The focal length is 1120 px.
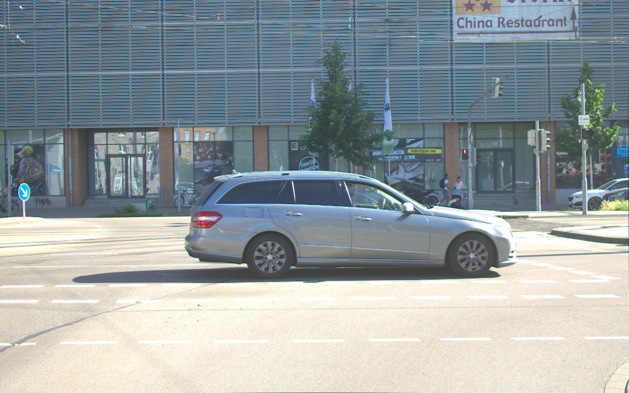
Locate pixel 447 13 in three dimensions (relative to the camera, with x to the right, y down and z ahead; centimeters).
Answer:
(748, -985, 6216)

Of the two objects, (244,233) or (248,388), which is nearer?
(248,388)

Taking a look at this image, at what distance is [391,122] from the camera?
2467 inches

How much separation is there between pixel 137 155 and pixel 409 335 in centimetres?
5615

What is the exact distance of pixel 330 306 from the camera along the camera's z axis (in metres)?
12.8

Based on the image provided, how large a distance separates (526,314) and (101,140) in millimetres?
55638

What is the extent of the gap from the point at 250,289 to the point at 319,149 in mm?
39803

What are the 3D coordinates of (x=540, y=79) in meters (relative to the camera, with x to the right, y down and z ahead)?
(12.56, -6.20, 61.96)

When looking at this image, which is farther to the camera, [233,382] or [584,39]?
[584,39]

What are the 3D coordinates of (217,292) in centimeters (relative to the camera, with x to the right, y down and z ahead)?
(-121, 125, 1417)

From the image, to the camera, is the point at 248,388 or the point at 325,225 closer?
the point at 248,388

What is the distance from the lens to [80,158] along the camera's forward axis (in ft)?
209

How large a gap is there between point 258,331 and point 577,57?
178 ft

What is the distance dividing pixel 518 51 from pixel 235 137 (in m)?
16.5

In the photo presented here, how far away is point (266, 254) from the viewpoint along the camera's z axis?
1557 centimetres

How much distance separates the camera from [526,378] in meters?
8.63

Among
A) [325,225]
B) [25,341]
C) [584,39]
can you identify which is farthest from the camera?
[584,39]

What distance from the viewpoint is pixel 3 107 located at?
63250mm

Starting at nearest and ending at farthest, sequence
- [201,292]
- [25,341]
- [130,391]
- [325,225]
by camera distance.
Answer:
[130,391]
[25,341]
[201,292]
[325,225]

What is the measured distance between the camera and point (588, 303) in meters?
13.3

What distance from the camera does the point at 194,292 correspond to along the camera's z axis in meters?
14.2

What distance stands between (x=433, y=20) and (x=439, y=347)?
176 feet

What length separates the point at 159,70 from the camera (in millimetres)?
62785
